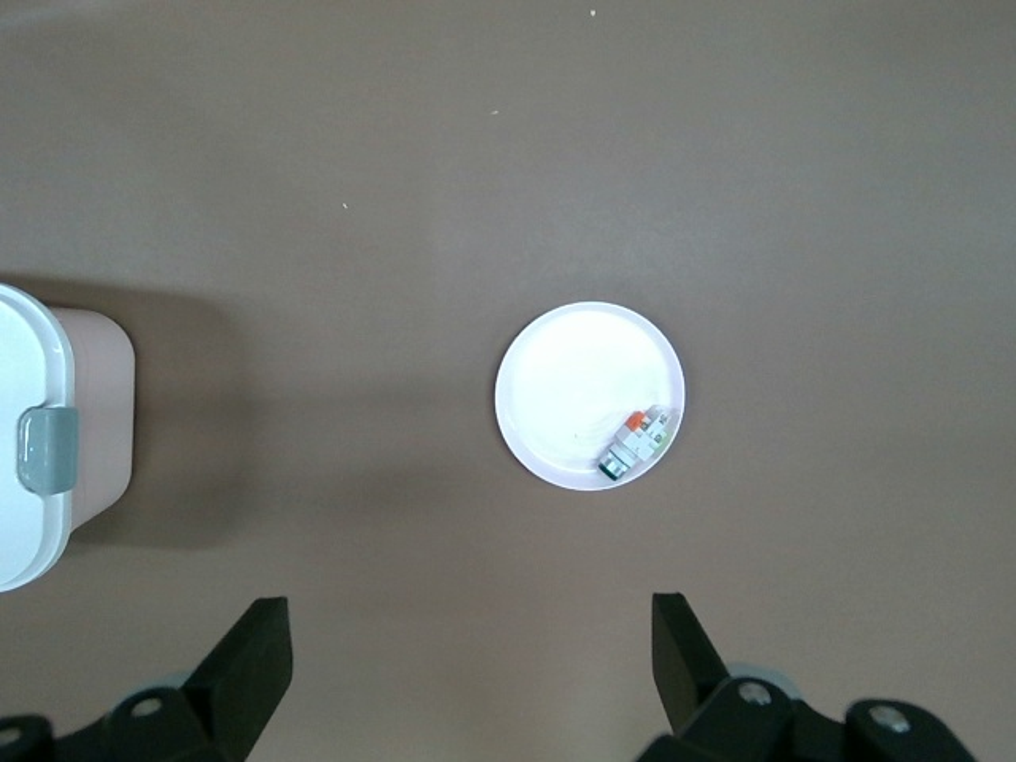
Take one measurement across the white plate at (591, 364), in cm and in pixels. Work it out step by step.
Real size ≈ 18.4 cm
Edge pixels: (589, 302), (589, 489)
Size in pixels = 489 - 302 = 187 px
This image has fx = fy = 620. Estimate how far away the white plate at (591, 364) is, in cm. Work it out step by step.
Depth = focal length * real size / size in pixels = 620 * 18.4 / 187 = 61.0 cm
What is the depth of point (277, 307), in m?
0.597
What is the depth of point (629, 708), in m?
0.651
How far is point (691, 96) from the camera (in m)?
0.582
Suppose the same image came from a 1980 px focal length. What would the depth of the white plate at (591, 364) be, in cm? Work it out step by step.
Depth = focal length * real size / size in pixels = 1980 * 18.4 / 187 = 194.8 cm
